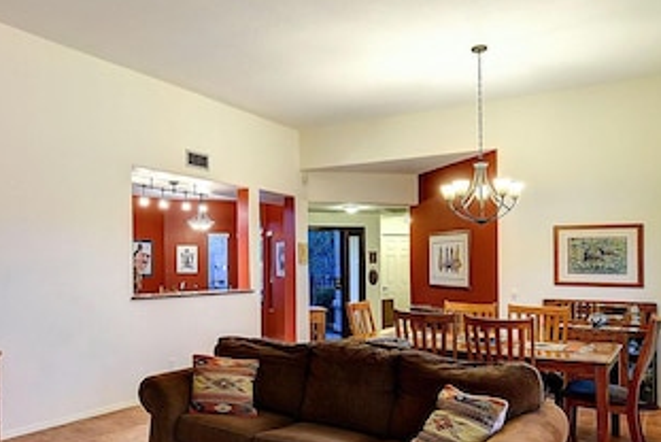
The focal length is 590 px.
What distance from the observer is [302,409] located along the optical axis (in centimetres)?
357

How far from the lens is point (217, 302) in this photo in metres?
6.74

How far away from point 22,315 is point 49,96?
185 cm

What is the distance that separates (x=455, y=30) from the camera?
5.12 metres

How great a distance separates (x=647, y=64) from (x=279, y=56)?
331cm

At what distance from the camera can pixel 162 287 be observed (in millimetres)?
9342

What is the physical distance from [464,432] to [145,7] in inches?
137

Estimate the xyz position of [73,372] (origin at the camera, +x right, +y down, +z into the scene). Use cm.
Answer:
(-227, 134, 474)

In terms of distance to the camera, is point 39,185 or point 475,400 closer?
point 475,400

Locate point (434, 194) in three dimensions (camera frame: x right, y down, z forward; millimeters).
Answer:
(1259, -295, 8392)

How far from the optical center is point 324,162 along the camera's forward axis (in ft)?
26.3

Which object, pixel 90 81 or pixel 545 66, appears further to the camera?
pixel 545 66

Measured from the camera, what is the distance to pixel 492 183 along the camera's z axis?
6337 mm

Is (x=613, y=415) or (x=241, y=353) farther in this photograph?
(x=613, y=415)

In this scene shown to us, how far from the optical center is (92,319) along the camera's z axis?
499cm

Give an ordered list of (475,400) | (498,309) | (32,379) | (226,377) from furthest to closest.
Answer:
(498,309) → (32,379) → (226,377) → (475,400)

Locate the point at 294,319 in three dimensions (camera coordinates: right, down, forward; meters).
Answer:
(-0.53, 1.34, 7.87)

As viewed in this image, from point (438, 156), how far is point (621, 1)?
9.32 feet

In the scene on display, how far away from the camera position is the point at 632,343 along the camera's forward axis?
5.99 metres

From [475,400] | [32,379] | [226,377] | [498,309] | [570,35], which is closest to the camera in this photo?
[475,400]

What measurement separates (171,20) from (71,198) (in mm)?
1697

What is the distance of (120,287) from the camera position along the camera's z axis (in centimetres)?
535

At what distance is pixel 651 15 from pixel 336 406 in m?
3.74
